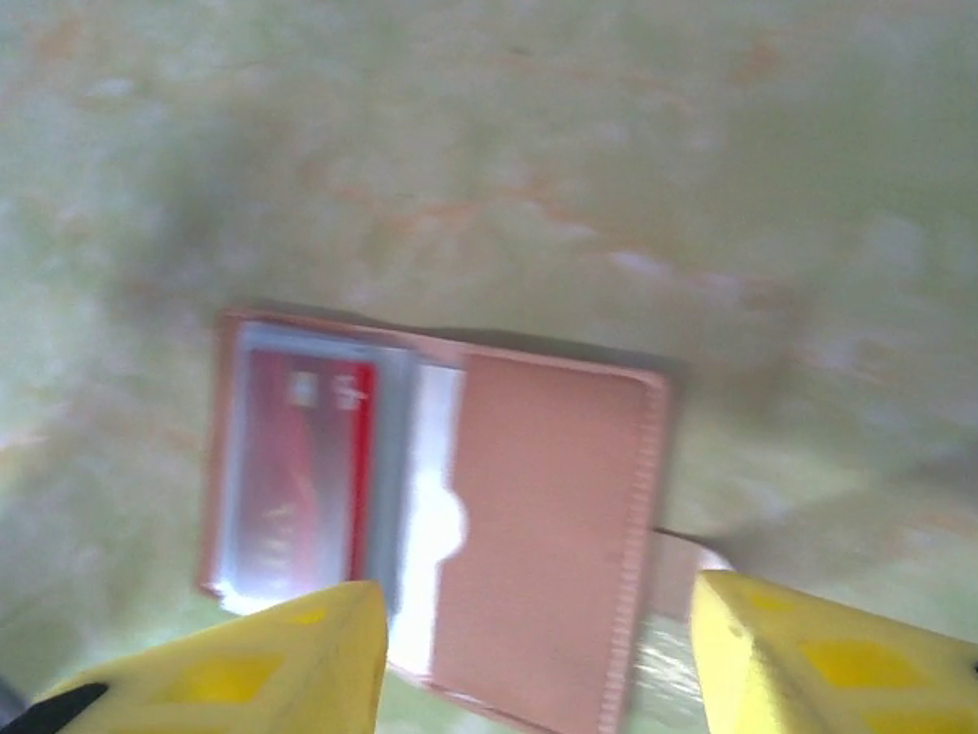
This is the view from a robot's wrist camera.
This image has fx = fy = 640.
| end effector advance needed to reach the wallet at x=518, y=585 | 0.067 m |
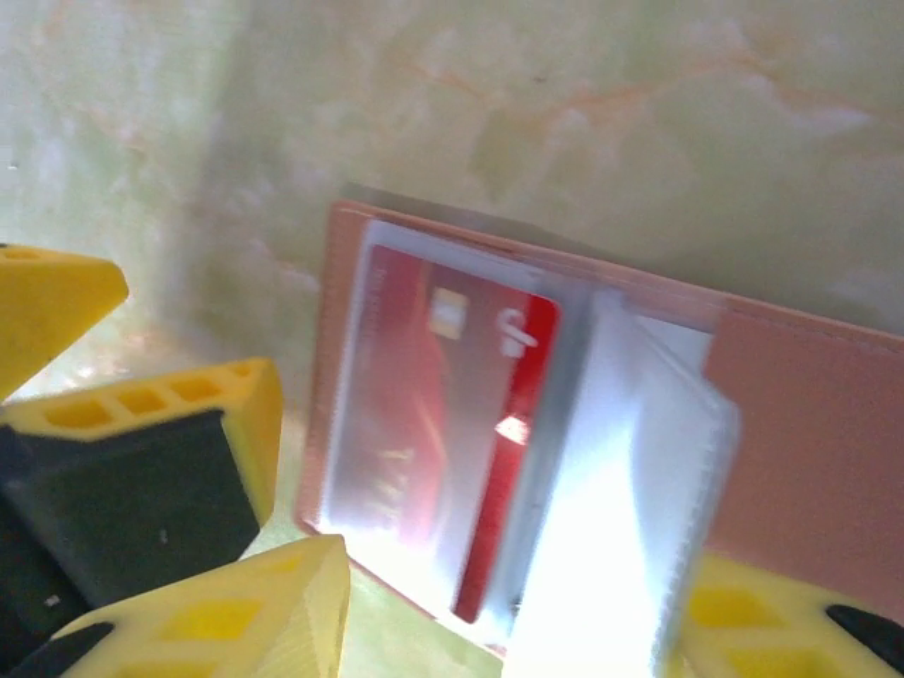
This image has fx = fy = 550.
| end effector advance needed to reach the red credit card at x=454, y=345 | 0.051 m |
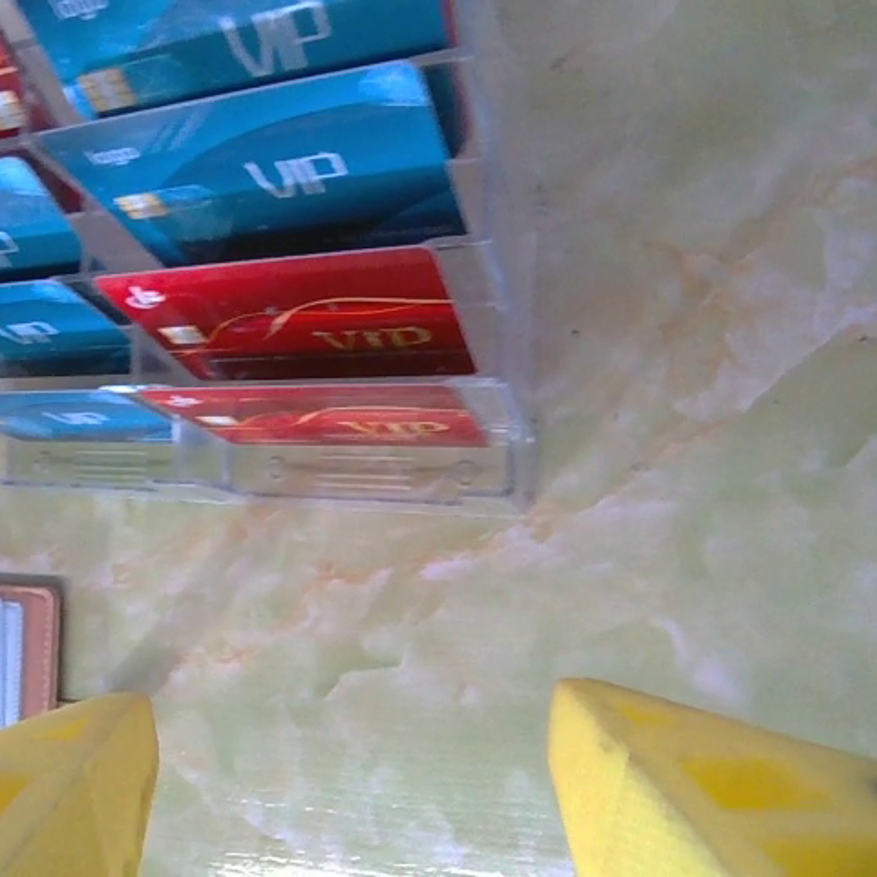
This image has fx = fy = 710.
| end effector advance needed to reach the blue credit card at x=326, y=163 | 0.091 m |
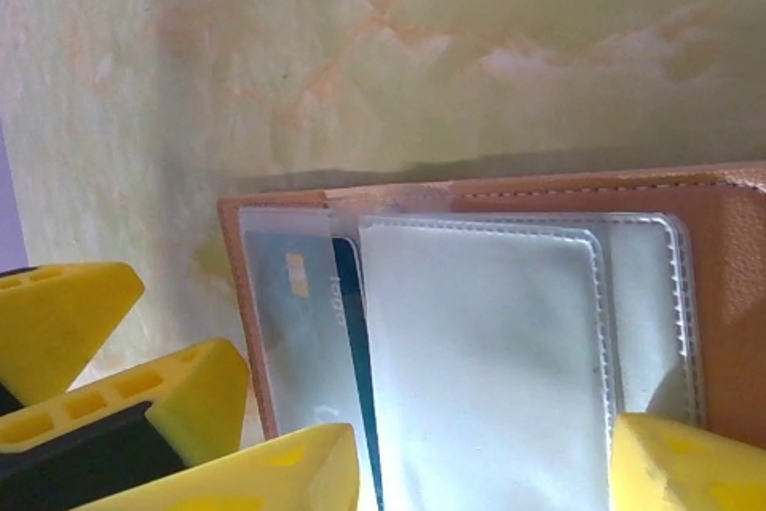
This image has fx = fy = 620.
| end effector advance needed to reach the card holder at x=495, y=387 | 0.024 m |
